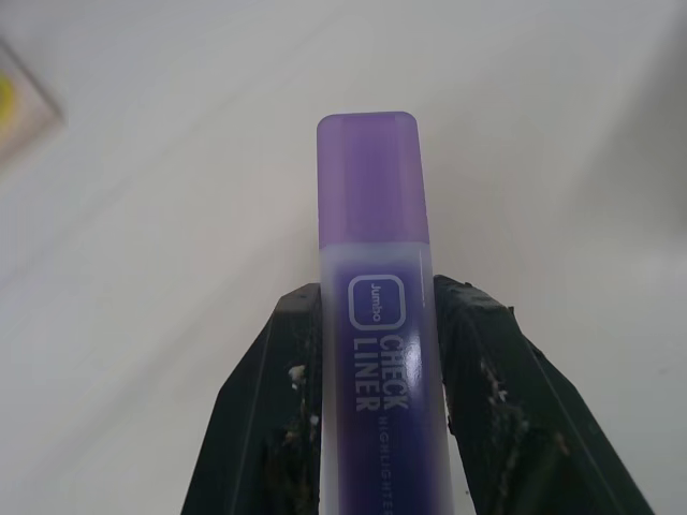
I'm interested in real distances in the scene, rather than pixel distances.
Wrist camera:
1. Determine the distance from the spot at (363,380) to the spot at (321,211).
3.9 cm
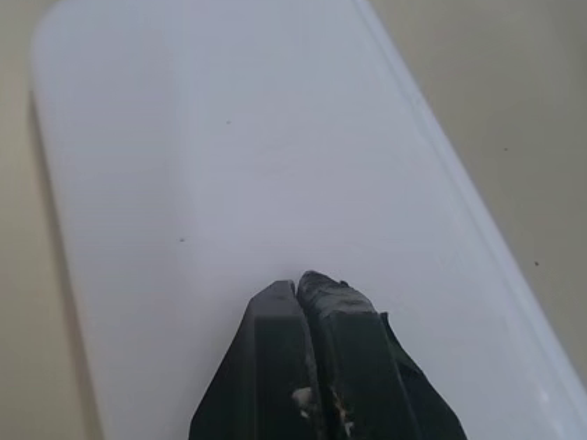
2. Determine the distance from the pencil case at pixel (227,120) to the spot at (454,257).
5.2 cm
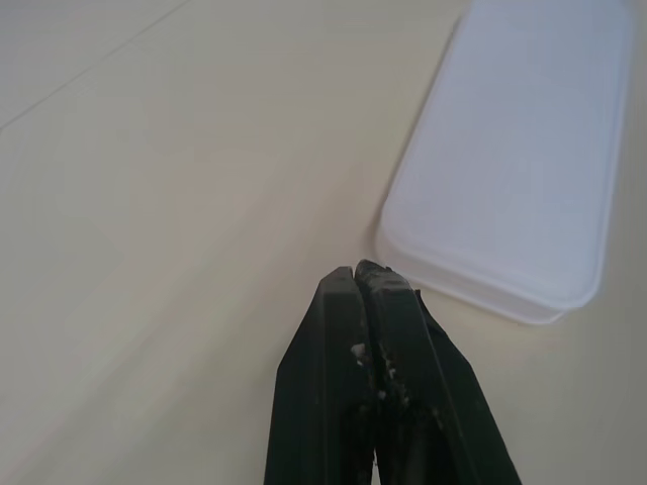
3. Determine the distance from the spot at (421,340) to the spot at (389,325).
0.5 cm
